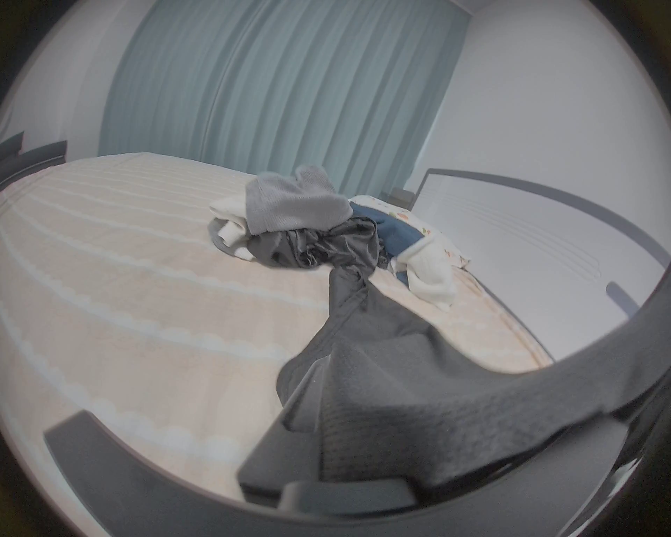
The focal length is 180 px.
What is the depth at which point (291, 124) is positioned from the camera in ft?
3.673

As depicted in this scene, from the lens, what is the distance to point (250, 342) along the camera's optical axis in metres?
0.141

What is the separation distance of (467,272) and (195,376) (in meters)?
0.801

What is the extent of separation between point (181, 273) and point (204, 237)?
94 mm

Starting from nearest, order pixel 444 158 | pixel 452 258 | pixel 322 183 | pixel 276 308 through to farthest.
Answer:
1. pixel 276 308
2. pixel 322 183
3. pixel 452 258
4. pixel 444 158

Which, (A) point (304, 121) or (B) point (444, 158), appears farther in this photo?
(A) point (304, 121)

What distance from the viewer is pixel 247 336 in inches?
5.71

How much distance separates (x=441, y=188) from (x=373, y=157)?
0.685 m

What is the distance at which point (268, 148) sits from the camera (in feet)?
3.905

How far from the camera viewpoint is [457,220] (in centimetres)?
75.0

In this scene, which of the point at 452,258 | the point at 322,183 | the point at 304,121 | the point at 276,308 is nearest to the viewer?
the point at 276,308

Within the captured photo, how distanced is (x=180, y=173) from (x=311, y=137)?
100.2cm

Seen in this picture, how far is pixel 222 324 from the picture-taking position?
0.468 feet

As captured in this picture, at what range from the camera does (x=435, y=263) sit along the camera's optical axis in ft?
1.016

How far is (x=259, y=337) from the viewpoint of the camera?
0.149 m

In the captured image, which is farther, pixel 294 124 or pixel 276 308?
pixel 294 124

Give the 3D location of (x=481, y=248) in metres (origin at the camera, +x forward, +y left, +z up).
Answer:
(0.595, -0.578, 0.078)

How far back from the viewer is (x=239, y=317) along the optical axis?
15.8 cm

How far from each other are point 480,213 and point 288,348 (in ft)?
2.847

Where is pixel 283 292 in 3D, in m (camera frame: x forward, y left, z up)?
(0.214, 0.062, -0.029)

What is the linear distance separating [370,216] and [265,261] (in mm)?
234

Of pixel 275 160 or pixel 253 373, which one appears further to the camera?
pixel 275 160

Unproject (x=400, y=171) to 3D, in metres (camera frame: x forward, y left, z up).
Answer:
(1.390, -0.561, 0.831)
